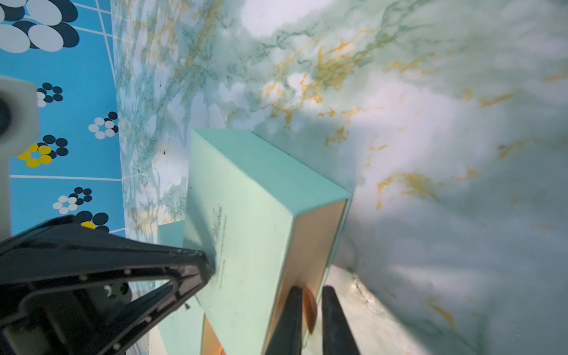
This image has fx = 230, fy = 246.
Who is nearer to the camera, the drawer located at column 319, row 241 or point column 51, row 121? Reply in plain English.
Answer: Comparing the drawer located at column 319, row 241 and point column 51, row 121, the smaller distance from the camera belongs to the drawer located at column 319, row 241.
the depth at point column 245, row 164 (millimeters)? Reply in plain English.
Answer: The range from the camera to point column 245, row 164 is 105 mm.
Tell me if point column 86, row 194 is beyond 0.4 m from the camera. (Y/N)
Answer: Y
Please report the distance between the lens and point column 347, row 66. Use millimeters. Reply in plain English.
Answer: The depth of point column 347, row 66 is 98 mm.
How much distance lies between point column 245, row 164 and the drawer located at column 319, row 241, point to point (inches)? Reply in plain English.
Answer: The distance of point column 245, row 164 from the drawer located at column 319, row 241 is about 1.7 in.
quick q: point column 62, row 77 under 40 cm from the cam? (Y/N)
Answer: N
